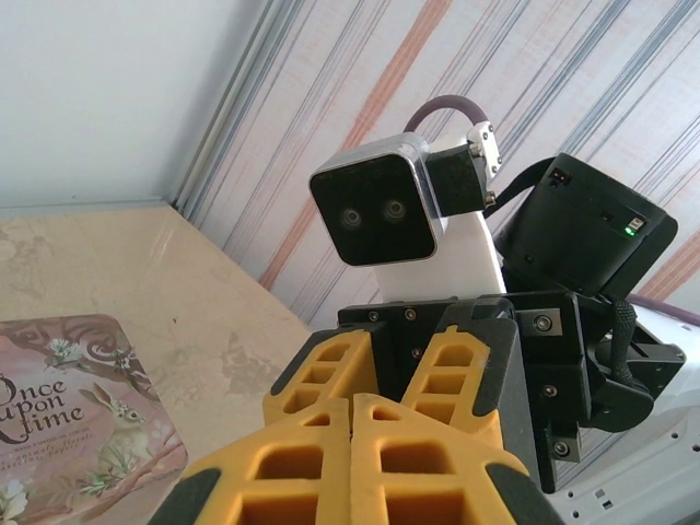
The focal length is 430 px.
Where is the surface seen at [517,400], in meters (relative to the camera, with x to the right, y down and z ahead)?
(0.046, 0.038, 0.113)

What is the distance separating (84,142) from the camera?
70.3 cm

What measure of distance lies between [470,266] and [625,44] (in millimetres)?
631

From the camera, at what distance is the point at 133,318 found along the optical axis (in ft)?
1.807

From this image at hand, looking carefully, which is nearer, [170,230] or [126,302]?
[126,302]

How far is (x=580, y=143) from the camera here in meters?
0.631

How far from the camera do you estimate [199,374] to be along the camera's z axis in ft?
1.758

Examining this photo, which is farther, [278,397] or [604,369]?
[604,369]

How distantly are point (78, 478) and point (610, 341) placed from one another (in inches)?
13.66

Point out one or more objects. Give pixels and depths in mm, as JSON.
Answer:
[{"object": "pink tin", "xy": [67, 416], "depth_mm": 318}]

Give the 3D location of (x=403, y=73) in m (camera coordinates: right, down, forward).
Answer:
(0.096, -0.310, 0.708)

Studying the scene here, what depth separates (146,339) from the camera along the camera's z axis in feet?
1.755

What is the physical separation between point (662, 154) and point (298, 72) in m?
0.596

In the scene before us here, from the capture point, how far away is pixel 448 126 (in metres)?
0.696

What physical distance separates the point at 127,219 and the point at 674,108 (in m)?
0.851

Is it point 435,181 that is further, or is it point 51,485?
point 51,485

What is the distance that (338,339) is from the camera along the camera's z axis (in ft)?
0.503

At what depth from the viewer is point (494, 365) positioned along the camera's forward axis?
0.365 ft
